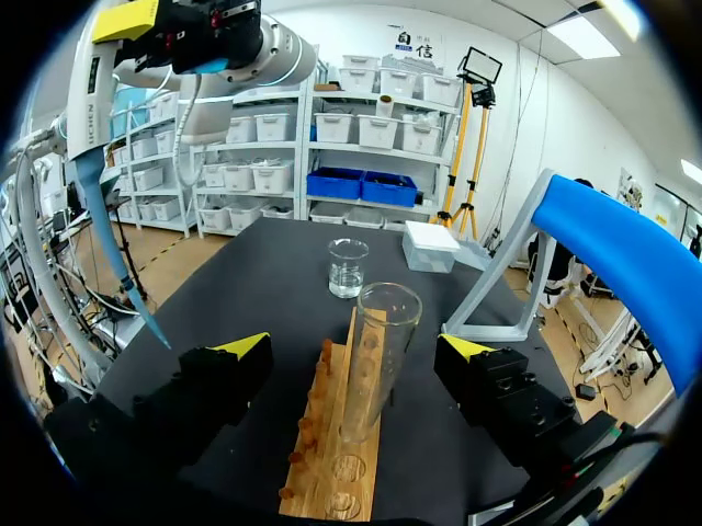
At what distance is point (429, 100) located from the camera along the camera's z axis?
54.03 inches

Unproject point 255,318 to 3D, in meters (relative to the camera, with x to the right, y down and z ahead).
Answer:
(-0.153, 0.095, 0.320)

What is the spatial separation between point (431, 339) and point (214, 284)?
0.39 meters

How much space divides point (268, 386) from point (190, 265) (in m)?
1.97

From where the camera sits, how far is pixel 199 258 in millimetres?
1779

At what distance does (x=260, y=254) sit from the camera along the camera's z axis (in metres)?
0.48

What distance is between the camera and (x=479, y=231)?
2320mm

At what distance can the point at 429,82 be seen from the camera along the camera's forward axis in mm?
1285

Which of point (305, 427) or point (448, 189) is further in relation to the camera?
point (448, 189)

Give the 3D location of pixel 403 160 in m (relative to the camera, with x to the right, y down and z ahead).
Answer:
(0.463, -0.932, 2.094)

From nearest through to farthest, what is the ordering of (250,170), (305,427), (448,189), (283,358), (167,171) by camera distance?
(305,427), (283,358), (448,189), (250,170), (167,171)

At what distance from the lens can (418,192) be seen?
71.74 inches

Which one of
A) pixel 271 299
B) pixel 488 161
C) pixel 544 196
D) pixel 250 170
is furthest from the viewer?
pixel 488 161

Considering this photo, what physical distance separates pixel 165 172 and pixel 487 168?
13.106ft

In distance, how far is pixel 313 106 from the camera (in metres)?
1.52

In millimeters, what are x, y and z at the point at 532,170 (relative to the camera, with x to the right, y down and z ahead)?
(1997, -967, 1915)

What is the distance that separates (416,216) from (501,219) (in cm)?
106.3

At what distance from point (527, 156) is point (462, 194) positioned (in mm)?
969

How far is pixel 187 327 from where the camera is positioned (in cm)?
27.5

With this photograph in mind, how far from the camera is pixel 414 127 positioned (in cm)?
144.8

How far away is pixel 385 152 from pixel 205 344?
1635mm

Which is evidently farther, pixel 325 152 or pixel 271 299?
pixel 325 152

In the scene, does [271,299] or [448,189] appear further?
[448,189]
